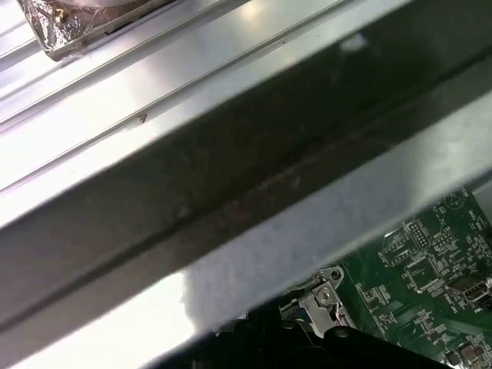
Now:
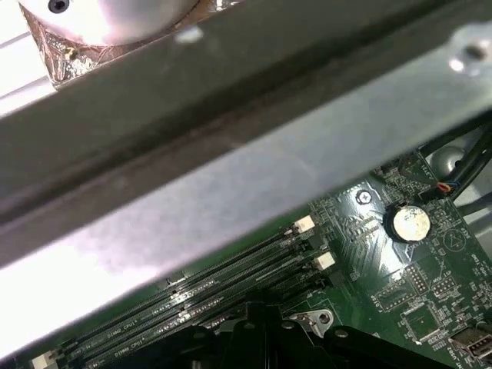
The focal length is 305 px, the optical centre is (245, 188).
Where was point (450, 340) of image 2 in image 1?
[446, 288]
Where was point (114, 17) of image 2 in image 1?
out of view
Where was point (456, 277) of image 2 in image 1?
[454, 232]
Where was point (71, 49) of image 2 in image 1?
[61, 11]
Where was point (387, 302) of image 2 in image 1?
[393, 257]
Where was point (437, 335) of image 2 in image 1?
[436, 284]
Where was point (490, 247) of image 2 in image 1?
[485, 203]
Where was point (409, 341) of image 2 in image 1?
[411, 291]
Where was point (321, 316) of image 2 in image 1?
[333, 273]
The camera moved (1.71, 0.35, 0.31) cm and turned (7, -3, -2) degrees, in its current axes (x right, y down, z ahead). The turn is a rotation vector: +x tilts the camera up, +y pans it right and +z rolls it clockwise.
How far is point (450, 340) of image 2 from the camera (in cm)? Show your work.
In image 1: (446, 288)
Lens distortion: small
With the camera's turn undone = (446, 288) rotated by (-7, 3, 2) degrees = (477, 344)
Parallax in x = 477 - 450 = 27 px
Pixels from centre = 477 - 245 = 232 px
Depth = (focal length × move right - pixels from centre × move ahead) / parallax = (305 × 1.71 - 232 × 0.31) / 27 = (521.55 - 71.92) / 27 = 449.63 / 27 = 16.7 cm
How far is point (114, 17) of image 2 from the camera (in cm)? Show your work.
In image 1: out of view, so can't triangulate
Depth by eye ≈ 19.7 cm
